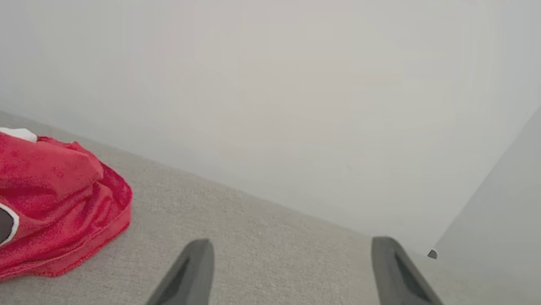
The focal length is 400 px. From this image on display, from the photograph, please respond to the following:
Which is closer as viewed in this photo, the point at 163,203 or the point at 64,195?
the point at 64,195

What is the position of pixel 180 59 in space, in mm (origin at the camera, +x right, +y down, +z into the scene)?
(-125, -130, 582)

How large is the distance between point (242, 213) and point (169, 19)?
1.024 feet

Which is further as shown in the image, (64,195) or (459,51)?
(459,51)

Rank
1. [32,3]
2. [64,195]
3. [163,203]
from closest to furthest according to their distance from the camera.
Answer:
1. [64,195]
2. [163,203]
3. [32,3]

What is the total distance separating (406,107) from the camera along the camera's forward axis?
630 mm

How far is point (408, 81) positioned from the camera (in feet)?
2.014

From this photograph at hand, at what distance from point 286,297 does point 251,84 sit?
1.221ft

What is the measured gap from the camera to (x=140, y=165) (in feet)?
1.342

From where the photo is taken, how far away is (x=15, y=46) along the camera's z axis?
562mm

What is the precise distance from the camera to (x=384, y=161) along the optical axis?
67.1 cm

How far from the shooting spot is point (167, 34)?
56.7 centimetres

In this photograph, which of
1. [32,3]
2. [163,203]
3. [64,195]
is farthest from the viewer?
[32,3]

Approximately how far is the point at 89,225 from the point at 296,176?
43.7cm

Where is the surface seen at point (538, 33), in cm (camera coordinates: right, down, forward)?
(40.4, -18.2, 58.6)

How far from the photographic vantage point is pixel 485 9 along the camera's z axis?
22.44 inches

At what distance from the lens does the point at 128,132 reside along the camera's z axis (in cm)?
62.2

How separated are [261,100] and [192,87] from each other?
0.102 m

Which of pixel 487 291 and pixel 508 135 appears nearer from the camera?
pixel 487 291

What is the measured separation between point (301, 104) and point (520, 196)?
502 millimetres

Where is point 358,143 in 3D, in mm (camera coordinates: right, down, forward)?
(144, -15, 654)

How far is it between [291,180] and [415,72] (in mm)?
261

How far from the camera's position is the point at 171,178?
40.3 centimetres
